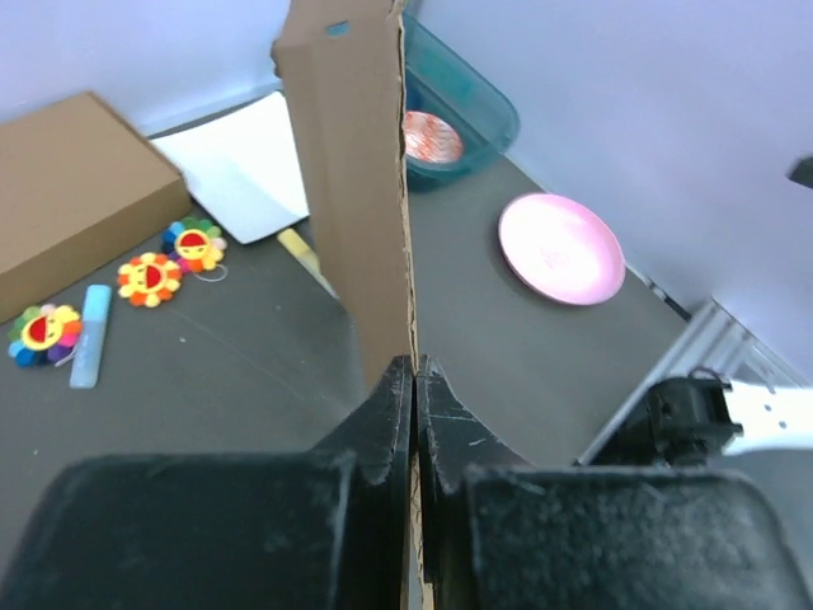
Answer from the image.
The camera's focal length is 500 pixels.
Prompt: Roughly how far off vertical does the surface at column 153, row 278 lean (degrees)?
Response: 82

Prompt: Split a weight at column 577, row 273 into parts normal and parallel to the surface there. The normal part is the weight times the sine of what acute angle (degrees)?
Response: 87

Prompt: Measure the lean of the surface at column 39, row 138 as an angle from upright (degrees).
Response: 89

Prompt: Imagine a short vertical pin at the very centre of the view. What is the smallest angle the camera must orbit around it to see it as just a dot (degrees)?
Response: 31

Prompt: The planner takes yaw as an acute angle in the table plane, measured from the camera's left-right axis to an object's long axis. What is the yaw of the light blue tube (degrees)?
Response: 84

